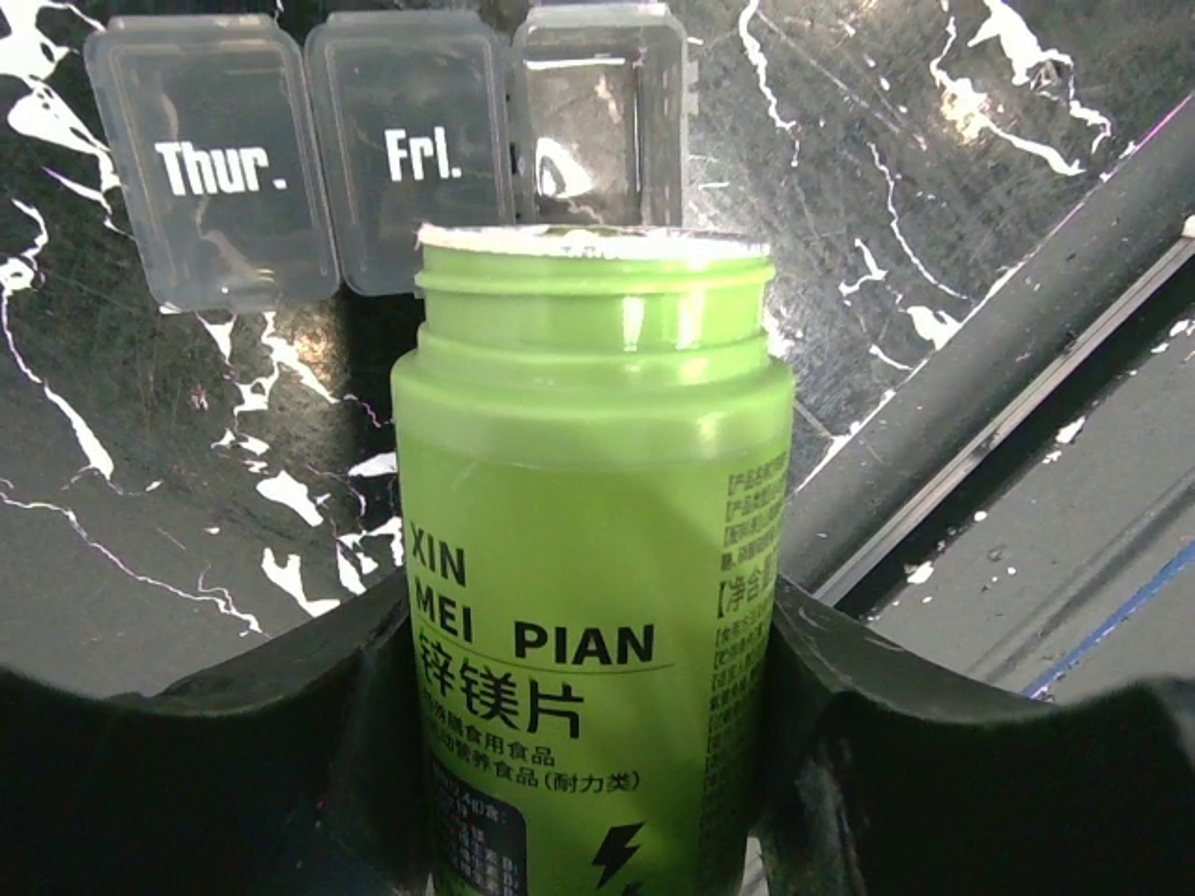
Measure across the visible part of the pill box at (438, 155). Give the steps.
True size: about 9.3 cm
Edges: (114, 166), (685, 148)
Apparent size = sqrt((685 - 114)^2 + (166 - 148)^2) = 571 px
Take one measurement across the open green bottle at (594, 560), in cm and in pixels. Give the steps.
True size: about 4.5 cm
Edges: (406, 560), (775, 560)
Apparent size = 775 - 406 = 369 px
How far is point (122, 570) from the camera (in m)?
0.15
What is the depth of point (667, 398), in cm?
7.3
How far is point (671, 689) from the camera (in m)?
0.08
